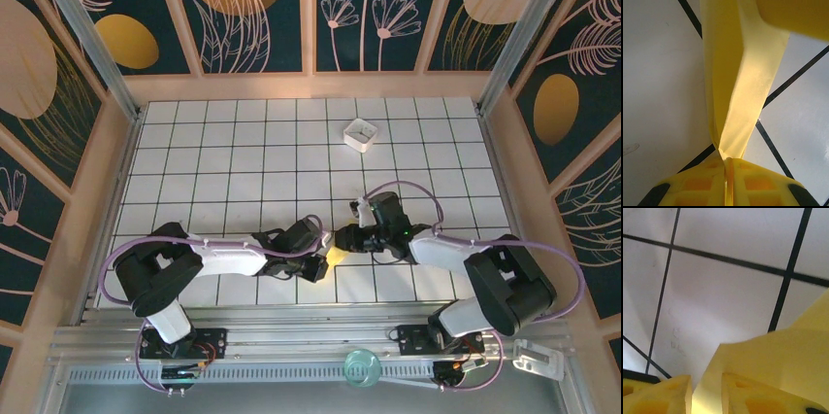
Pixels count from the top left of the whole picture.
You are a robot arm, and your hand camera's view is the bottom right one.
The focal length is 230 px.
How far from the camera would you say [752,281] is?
133mm

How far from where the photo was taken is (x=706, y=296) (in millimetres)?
156

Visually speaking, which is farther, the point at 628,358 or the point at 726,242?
the point at 628,358

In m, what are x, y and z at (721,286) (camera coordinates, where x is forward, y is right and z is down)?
(0.147, -0.003, -0.016)

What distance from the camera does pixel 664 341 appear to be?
0.185 metres

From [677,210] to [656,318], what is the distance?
0.090 metres

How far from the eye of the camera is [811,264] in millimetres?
113

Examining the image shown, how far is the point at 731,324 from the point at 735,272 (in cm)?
3.2

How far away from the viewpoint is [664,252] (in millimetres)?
182

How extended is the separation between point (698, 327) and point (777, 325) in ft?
0.192

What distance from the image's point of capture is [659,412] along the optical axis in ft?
0.233

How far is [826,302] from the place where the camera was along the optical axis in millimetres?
110

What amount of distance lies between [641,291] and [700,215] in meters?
0.091

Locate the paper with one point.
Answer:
(817, 351)

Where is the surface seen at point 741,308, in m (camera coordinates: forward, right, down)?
(0.138, 0.009, -0.001)

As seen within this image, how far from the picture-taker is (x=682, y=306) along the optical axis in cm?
17.0

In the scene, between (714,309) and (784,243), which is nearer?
(784,243)

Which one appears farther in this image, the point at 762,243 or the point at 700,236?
the point at 700,236
